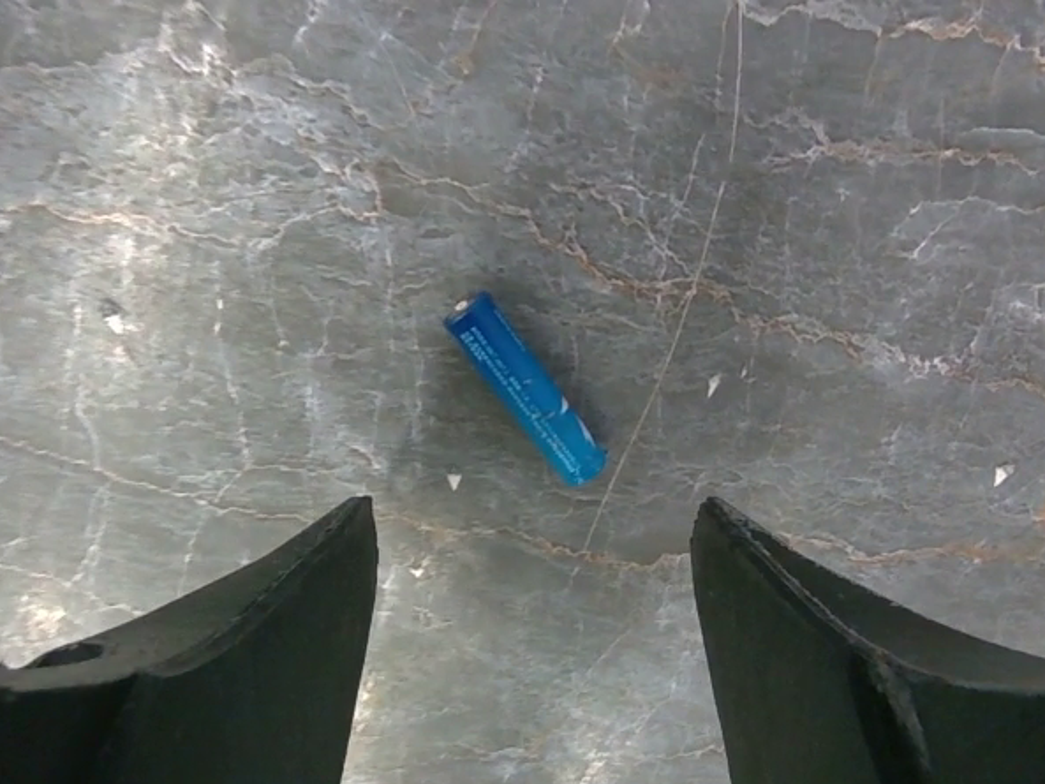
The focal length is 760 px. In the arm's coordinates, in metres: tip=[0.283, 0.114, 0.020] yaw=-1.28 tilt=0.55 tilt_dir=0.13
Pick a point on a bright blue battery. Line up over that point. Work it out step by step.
Bright blue battery: pixel (506, 365)
Spot straight below the gripper: (528, 481)
Gap right in the image ≈ -0.005 m
Gap up in the image ≈ 0.029 m
Image right, in the arm's axes = (cos(yaw), sin(yaw)) = (cos(-1.28), sin(-1.28)) = (0.287, -0.958)
Image up, in the arm's axes = (-sin(yaw), cos(yaw)) = (0.958, 0.287)
Move = gap right · image right + gap up · image up = -0.005 · (0.287, -0.958) + 0.029 · (0.958, 0.287) = (0.026, 0.013) m
New position = tip + move = (0.283, 0.114) + (0.026, 0.013) = (0.309, 0.127) m
Length of the move = √(0.026² + 0.013²) = 0.029 m
Lined up to begin with (within 0.02 m)? 0.029 ≥ 0.02, so no
